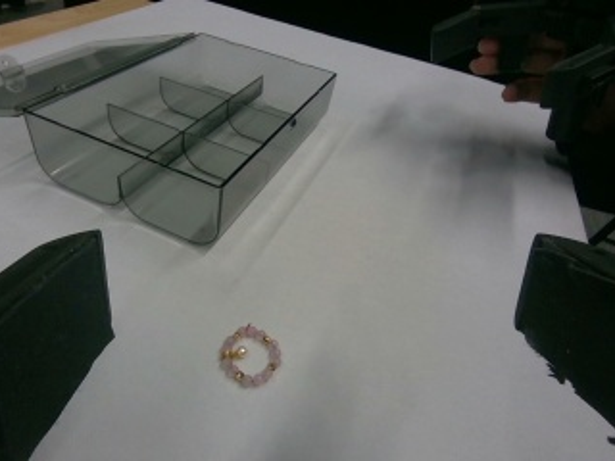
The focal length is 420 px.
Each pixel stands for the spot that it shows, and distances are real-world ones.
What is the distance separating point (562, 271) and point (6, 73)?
0.396 meters

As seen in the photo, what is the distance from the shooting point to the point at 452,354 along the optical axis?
0.684 feet

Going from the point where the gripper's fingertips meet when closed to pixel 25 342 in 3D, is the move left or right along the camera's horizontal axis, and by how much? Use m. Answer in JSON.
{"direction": "left", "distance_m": 0.043}

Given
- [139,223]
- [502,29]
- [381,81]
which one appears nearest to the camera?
[139,223]

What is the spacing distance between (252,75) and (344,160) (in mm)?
110

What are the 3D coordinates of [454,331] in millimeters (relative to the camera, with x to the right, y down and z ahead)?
(74, 52, 219)

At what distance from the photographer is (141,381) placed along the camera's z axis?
16.4 cm

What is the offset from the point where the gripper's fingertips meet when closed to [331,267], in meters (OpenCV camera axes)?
(0.013, 0.013, 0.120)

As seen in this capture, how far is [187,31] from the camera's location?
477 mm

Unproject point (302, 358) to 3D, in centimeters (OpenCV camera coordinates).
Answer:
(-0.3, 5.8, 18.9)

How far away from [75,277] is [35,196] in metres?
0.195

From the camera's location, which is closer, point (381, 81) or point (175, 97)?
point (175, 97)

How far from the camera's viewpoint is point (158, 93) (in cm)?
31.8

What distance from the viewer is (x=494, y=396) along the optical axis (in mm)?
196

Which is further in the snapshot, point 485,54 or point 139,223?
point 485,54

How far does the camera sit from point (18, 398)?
0.058m

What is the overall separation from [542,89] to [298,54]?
0.290 meters

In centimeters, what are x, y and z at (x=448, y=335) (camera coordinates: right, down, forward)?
(7.1, 5.3, 21.7)

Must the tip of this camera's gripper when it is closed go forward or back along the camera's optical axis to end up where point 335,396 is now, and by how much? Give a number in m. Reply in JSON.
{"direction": "forward", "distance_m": 0.065}

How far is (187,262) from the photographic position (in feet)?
0.708

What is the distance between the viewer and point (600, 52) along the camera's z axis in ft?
0.793

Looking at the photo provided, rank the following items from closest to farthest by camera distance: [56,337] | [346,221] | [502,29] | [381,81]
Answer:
[56,337] < [346,221] < [502,29] < [381,81]

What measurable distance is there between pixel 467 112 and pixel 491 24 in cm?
13.7

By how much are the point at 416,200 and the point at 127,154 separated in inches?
7.58

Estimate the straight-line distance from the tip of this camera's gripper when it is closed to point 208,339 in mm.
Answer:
94

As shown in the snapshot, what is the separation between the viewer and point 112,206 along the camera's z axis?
23.4 centimetres

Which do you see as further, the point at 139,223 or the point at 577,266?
the point at 139,223
